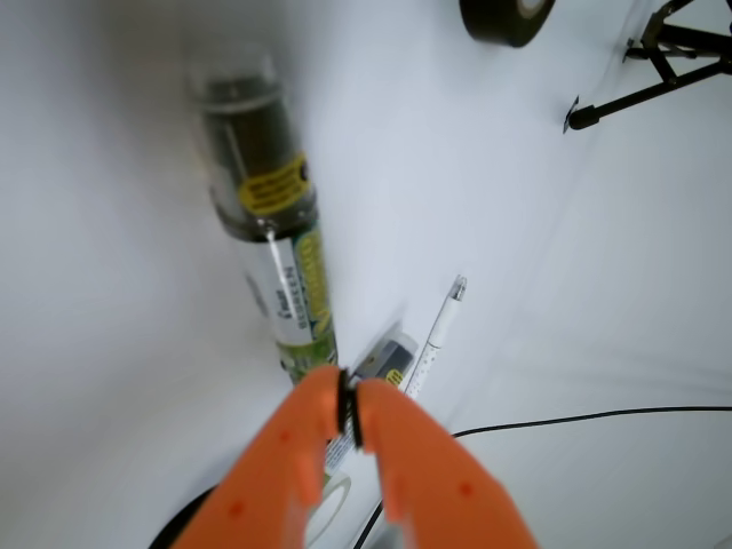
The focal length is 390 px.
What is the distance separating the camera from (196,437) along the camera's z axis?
125mm

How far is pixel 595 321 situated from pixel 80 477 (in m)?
0.60

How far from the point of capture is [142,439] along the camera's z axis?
10.7cm

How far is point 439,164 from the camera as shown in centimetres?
17.4

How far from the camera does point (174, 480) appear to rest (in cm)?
12.6

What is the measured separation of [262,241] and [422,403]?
30.3 cm

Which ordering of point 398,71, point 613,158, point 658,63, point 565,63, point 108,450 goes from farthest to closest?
point 613,158
point 658,63
point 565,63
point 398,71
point 108,450

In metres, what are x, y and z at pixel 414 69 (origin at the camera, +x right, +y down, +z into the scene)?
(0.012, -0.070, 0.128)

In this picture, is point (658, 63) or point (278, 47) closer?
point (278, 47)

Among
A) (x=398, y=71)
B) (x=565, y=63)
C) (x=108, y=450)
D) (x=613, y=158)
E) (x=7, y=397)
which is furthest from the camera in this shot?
(x=613, y=158)

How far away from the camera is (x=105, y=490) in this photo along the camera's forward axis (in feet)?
0.34

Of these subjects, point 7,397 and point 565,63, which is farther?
point 565,63

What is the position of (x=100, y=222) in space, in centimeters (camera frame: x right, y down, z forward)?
(-5.2, -1.1, 7.3)

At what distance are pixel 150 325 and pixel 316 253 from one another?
1.66 inches

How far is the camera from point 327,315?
4.54 inches

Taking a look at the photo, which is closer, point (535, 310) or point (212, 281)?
point (212, 281)

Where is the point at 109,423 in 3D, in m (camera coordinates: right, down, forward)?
(-0.066, 0.035, 0.096)

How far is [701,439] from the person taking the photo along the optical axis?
1.803 feet

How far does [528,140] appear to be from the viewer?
0.27m

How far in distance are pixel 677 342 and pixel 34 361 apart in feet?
2.08

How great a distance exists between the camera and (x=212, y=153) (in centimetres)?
7.2

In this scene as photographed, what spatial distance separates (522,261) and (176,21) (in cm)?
42.5

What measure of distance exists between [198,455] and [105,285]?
0.08 metres
